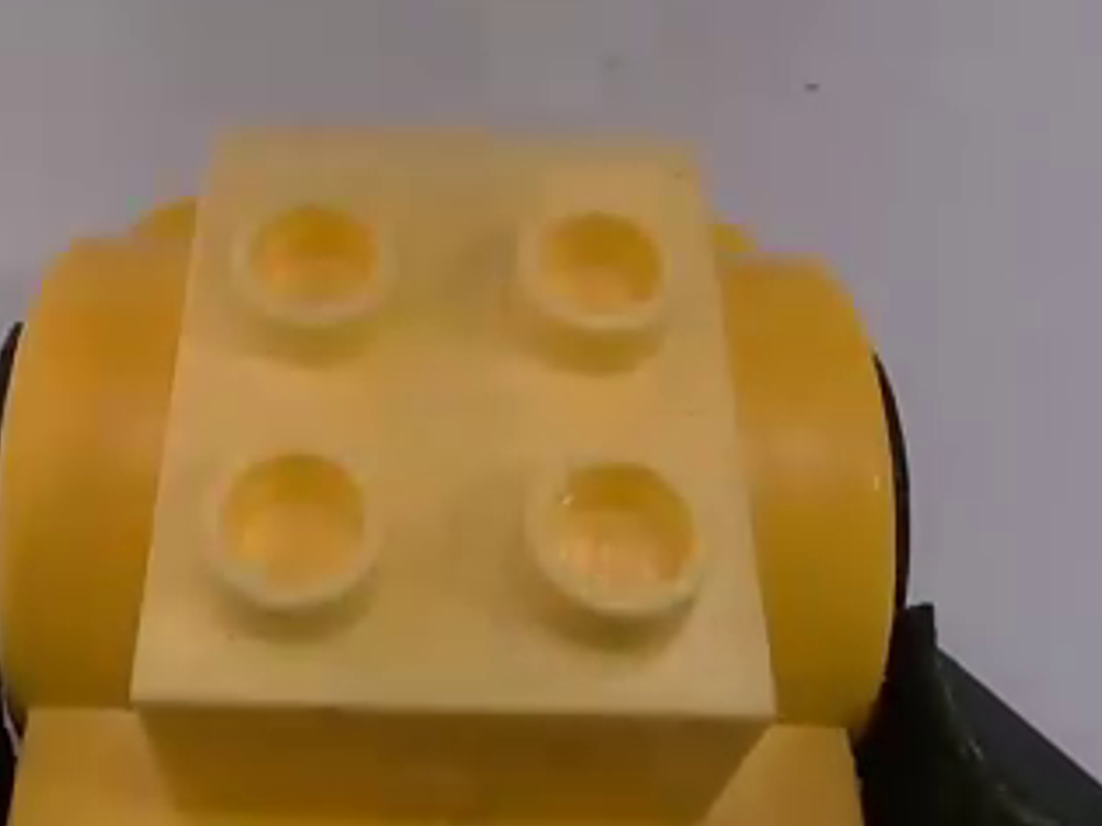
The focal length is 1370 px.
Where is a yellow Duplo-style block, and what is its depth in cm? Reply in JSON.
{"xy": [453, 575], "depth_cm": 6.7}
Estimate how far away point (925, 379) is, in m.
0.12
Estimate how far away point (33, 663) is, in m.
0.08
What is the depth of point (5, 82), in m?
0.14
